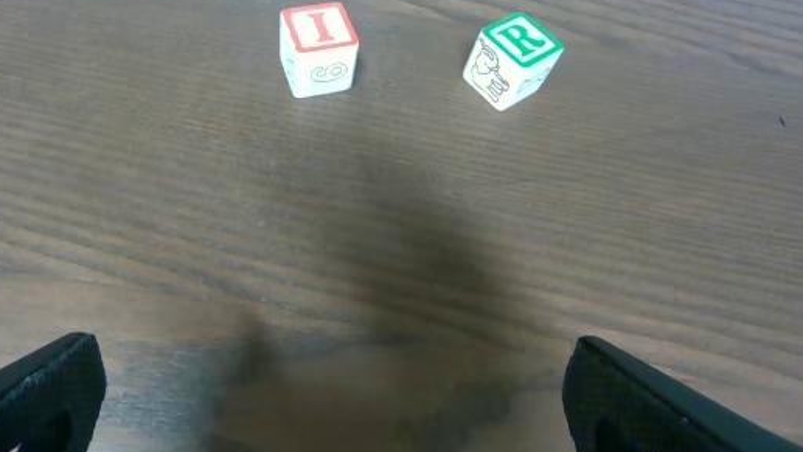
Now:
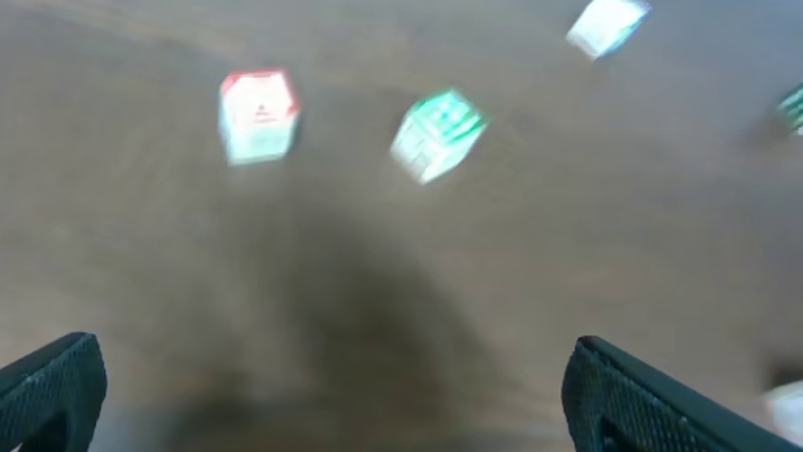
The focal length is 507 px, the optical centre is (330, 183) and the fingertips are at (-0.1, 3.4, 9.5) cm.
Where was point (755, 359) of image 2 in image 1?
out of view
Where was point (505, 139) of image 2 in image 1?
[588, 60]
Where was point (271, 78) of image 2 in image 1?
[327, 11]
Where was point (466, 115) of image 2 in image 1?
[545, 33]
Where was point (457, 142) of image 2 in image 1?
[536, 62]
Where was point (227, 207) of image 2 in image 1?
[288, 147]
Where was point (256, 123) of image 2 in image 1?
[314, 60]
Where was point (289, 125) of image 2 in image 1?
[350, 59]
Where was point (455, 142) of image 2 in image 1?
[534, 62]
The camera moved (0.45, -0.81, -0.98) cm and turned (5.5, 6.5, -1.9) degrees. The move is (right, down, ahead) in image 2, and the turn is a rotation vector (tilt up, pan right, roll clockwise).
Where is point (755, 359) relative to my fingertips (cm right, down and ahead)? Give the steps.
Same point in image 1: out of view, so can't triangulate
Estimated depth ≈ 24.6 cm
Right of the camera ≈ 21.0 cm
Down from the camera ≈ 8.7 cm
From the fingertips = (right, down, depth) - fingertips = (21.0, 8.7, 24.6) - (-0.1, 3.4, 9.5) = (21.1, 5.3, 15.1) cm
Between the fingers? no
